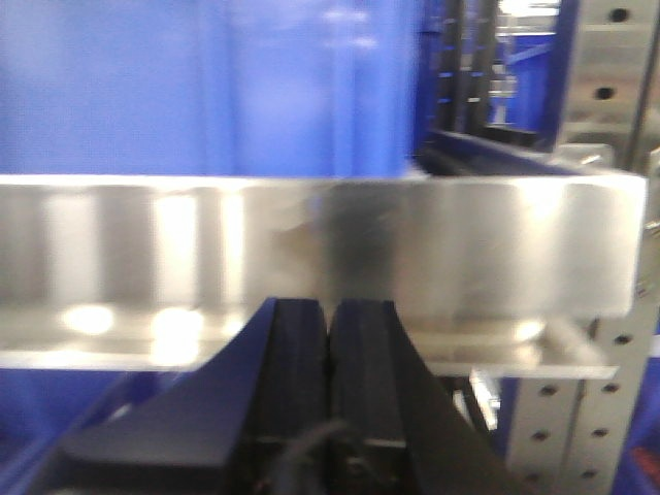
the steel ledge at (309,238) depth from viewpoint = 10.1 inches
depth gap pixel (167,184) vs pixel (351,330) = 5.7 inches
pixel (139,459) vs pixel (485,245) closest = pixel (139,459)
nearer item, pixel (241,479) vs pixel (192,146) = pixel (241,479)
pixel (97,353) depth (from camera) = 10.3 inches
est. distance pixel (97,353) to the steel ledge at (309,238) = 4.9 inches
